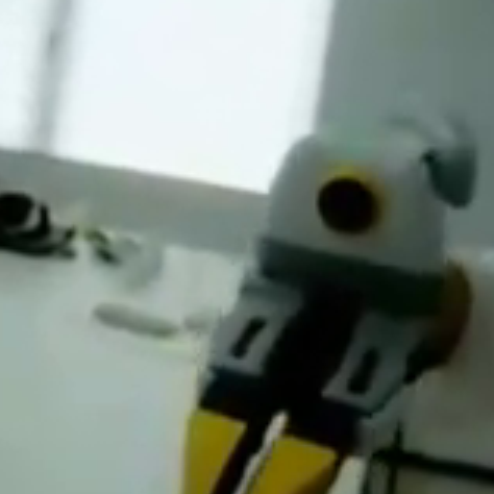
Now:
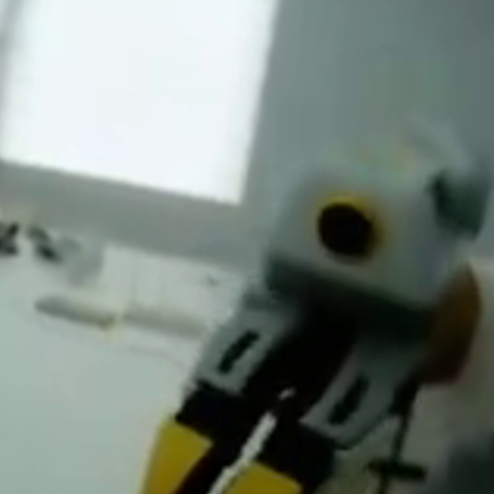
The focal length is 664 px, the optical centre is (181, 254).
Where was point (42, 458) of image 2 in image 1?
[97, 486]
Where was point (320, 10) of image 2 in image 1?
[378, 1]
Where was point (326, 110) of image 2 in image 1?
[387, 103]
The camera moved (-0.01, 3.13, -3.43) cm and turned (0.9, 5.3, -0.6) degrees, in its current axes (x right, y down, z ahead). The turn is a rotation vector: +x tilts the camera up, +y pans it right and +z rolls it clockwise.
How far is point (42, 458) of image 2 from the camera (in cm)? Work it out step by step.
Same point in image 1: (97, 486)
Lens distortion: too large to triangulate
Estimated depth ≈ 65.9 cm
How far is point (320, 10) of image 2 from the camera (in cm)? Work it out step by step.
Same point in image 1: (378, 1)
Lens distortion: too large to triangulate
Estimated depth ≈ 241.8 cm
